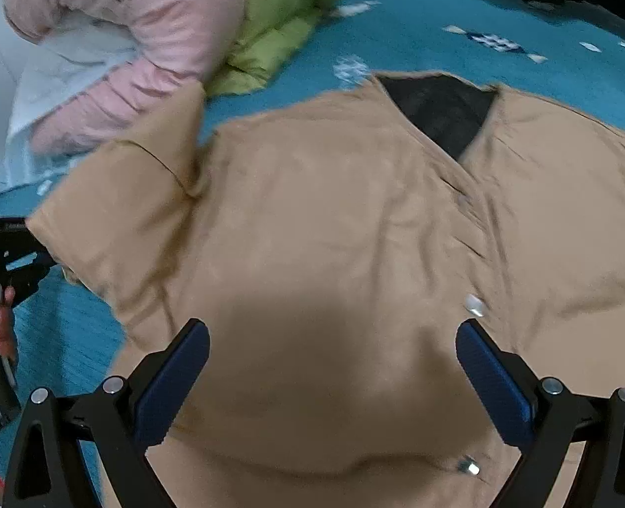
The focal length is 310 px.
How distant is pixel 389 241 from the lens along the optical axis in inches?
7.20

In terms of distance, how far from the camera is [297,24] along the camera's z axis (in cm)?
39.3

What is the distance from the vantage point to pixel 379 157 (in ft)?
0.750

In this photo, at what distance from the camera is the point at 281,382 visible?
0.475 ft

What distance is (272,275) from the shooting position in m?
0.185

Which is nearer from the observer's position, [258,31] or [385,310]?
[385,310]

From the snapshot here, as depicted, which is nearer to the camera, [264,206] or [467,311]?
[467,311]

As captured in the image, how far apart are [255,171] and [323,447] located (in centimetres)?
20.9

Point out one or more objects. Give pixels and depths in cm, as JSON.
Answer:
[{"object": "whole coat", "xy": [381, 236], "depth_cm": 18.7}, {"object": "snaps", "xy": [473, 305], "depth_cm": 14.4}, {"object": "pink quilt", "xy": [133, 13], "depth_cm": 23.2}, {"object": "snap button", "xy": [468, 465], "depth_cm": 10.3}, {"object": "bed", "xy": [430, 28], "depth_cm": 37.8}]

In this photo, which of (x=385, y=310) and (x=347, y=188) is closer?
(x=385, y=310)

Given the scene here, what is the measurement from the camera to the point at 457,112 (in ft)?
0.787

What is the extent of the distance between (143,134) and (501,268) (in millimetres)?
249

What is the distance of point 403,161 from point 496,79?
0.217 m

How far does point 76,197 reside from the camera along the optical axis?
0.499 ft

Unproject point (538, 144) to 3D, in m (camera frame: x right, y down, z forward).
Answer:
(0.194, -0.093, 0.197)

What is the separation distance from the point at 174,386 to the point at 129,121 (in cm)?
40.0

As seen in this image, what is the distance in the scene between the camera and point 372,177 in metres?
0.219

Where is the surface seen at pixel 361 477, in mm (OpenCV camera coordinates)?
(21, 104, 112)
